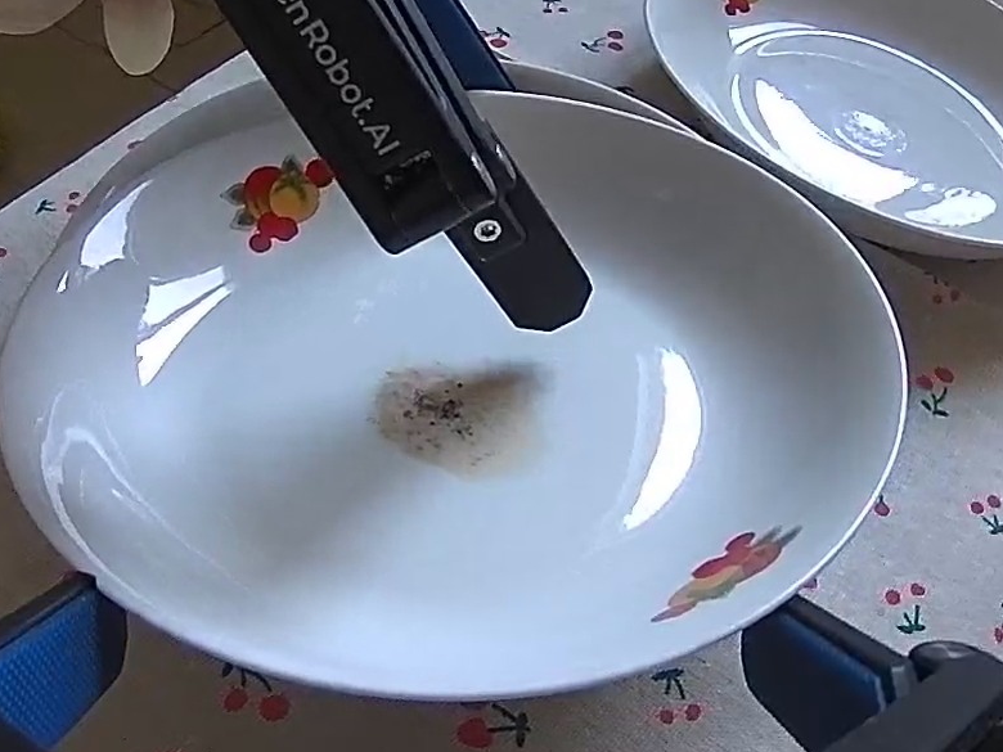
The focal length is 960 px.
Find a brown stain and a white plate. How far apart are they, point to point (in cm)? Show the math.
Brown stain: pixel (472, 424), depth ~ 17.1 cm
White plate: pixel (229, 431), depth ~ 16.8 cm
Offset across the image ~ 4.3 cm
Depth offset = 17.1 - 16.8 = 0.3 cm
Straight-line distance = sqrt(offset across the image**2 + depth offset**2) = sqrt(4.3**2 + 0.3**2) = 4.3 cm
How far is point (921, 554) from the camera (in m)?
0.209
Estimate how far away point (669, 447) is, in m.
0.166
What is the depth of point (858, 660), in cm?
9.8
